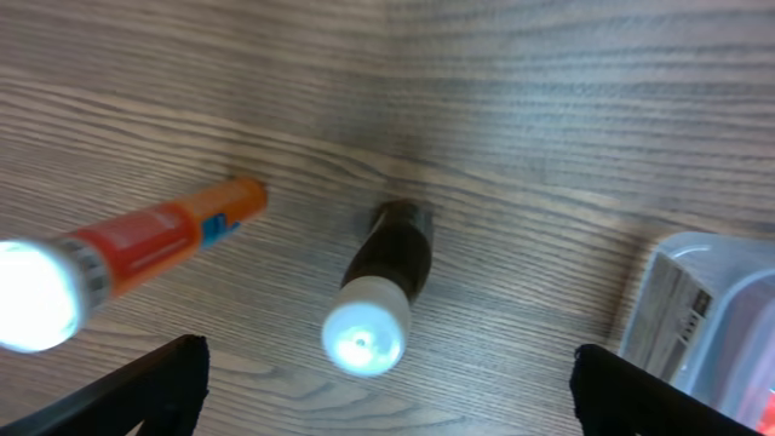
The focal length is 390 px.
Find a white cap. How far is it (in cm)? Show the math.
Position in the image: (367, 321)
Edge pixels: (346, 372), (392, 281)
Size in pixels = √((392 − 346)² + (372 − 281)²) = 102 px
Real size ≈ 3.5 cm
Distance from the camera = focal length × real size / size in pixels = 390 × 3.5 / 102 = 13.4 cm
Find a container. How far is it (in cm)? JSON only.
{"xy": [74, 270], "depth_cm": 11.3}
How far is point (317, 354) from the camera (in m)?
0.266
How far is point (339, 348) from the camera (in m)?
0.131
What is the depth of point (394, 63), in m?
0.212
